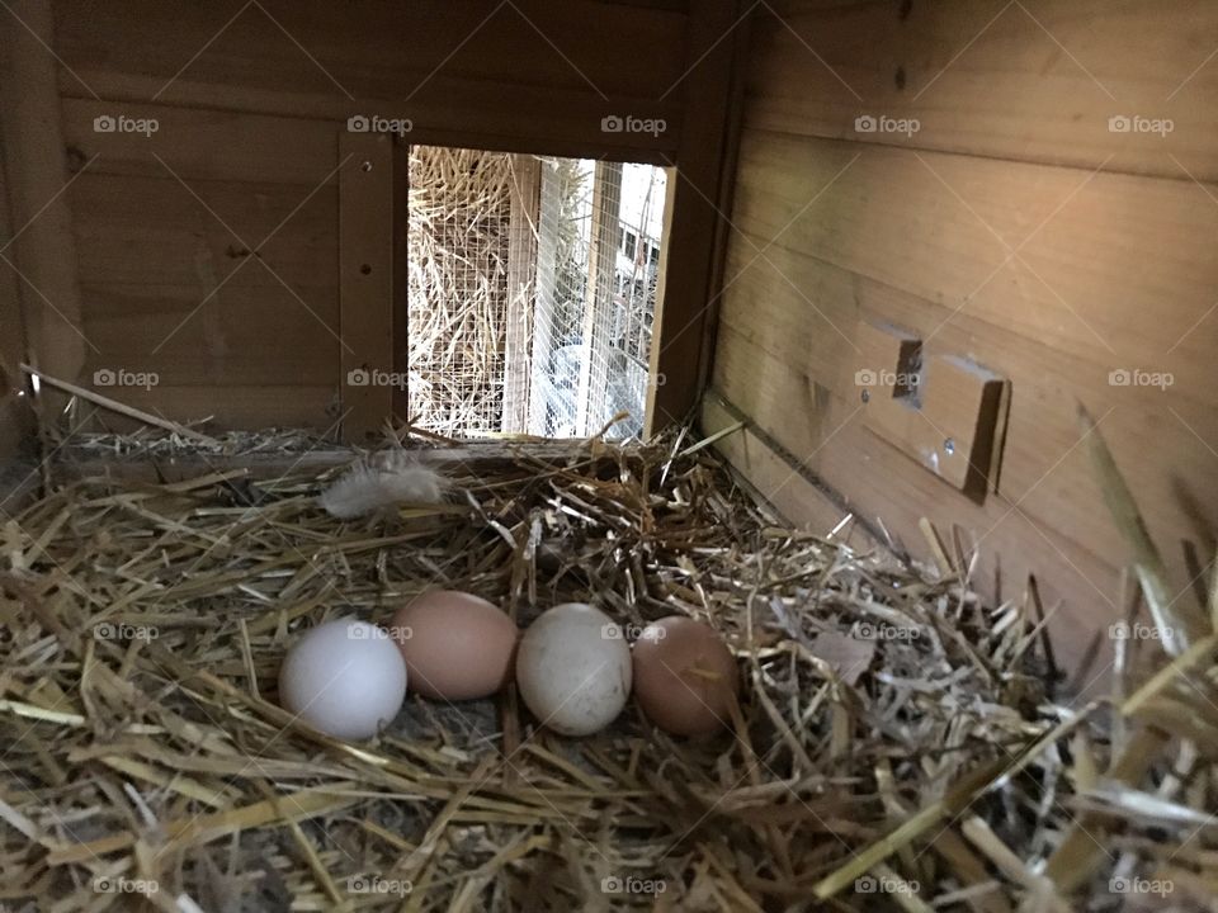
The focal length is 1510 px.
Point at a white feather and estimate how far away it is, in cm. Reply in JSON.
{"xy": [382, 488], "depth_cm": 79.7}
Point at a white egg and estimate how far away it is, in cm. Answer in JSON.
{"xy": [574, 670], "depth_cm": 64.7}
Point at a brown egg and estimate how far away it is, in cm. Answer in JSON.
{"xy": [454, 644], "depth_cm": 66.3}
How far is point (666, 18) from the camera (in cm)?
85.2
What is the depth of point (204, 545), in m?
0.758
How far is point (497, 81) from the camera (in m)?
0.837
